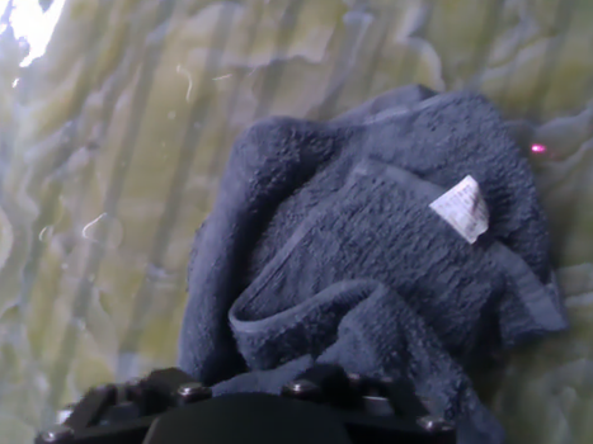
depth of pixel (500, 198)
About 32.8 centimeters from the camera.
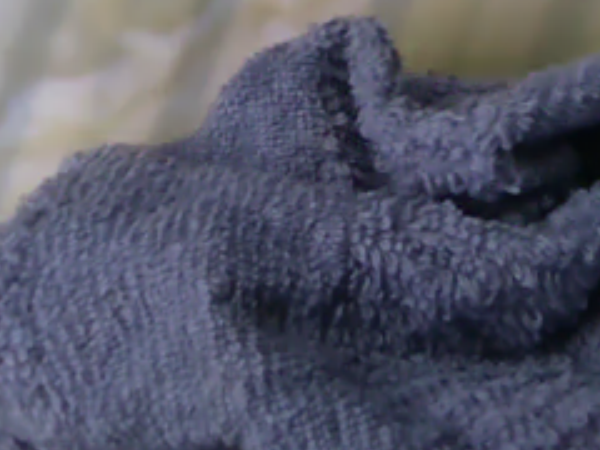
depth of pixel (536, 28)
About 26.0 centimeters from the camera.
